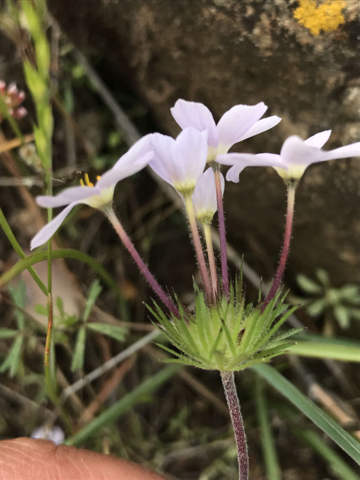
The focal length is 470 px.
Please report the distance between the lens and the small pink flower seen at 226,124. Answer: 6.6 centimetres
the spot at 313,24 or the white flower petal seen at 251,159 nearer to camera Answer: the white flower petal seen at 251,159
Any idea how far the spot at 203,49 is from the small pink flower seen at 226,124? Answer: 4.0 centimetres
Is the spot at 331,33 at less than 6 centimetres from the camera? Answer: no
